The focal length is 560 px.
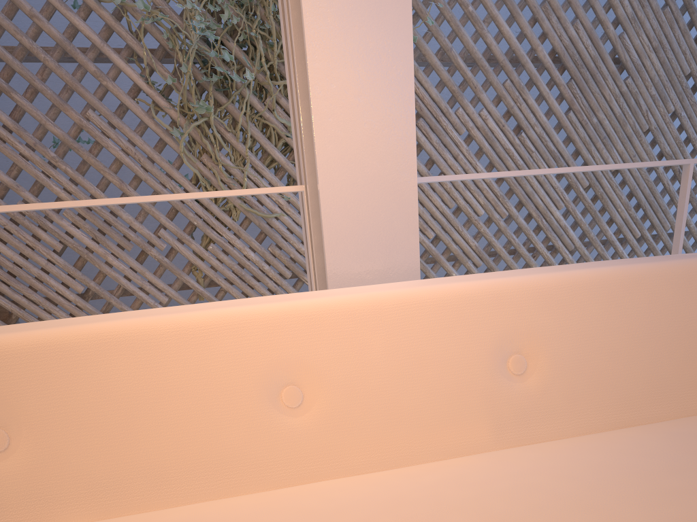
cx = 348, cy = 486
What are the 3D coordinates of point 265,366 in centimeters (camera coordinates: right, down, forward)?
(-7, -10, 49)

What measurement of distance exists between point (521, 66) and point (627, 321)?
255 centimetres

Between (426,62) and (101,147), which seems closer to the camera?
(101,147)

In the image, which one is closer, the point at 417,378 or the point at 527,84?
the point at 417,378

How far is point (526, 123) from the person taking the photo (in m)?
2.47

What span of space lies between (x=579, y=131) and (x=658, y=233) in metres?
0.74

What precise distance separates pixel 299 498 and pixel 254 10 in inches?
91.3

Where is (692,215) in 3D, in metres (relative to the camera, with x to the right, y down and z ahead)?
(1.86, -1.46, 3.03)

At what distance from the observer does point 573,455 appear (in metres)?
0.48

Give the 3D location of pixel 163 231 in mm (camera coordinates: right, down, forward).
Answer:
(-699, -964, 2118)

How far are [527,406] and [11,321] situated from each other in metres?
2.18

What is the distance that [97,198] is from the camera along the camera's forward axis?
201 cm

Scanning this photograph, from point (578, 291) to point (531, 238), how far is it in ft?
7.99

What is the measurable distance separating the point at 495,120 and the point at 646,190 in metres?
0.94

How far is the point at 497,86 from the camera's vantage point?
2373 millimetres

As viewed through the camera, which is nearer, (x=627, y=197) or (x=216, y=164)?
(x=216, y=164)

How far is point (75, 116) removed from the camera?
6.25 ft

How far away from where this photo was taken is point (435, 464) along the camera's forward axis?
0.50m

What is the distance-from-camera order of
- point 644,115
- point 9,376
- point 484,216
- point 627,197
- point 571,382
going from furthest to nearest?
point 484,216 → point 627,197 → point 644,115 → point 571,382 → point 9,376

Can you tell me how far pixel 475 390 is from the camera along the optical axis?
530 mm

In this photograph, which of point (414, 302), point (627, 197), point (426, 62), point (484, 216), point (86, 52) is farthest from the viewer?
point (484, 216)

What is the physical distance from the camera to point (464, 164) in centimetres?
244

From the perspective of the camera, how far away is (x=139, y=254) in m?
2.17
